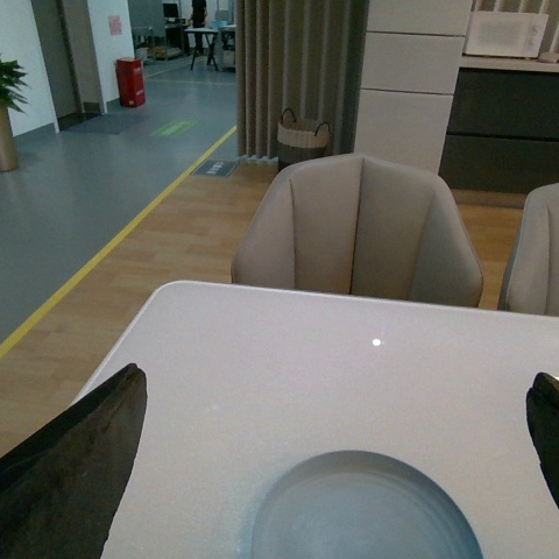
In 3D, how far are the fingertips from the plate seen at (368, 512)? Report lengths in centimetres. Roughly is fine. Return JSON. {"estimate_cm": 39}
